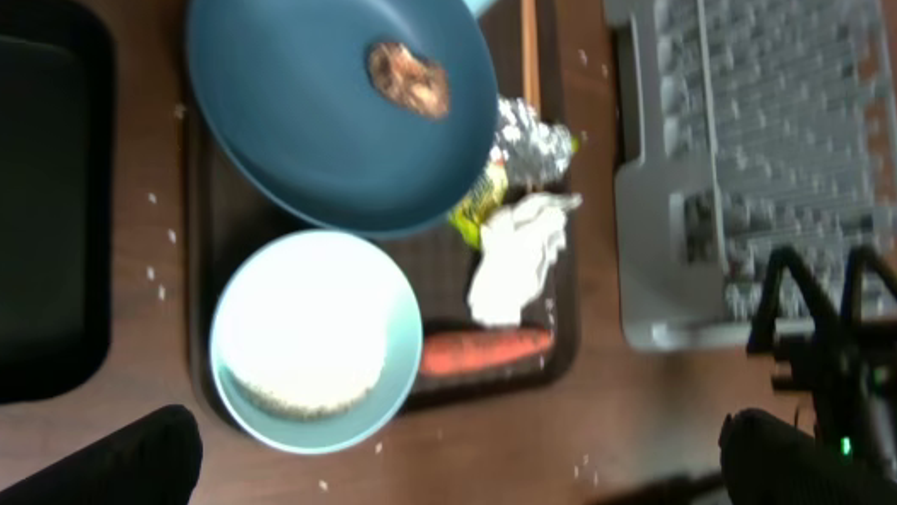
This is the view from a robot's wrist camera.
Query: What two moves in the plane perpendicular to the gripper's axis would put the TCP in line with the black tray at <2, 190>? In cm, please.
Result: 22.3 to the left / 2.2 down
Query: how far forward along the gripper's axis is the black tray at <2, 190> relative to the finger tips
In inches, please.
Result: 7.0
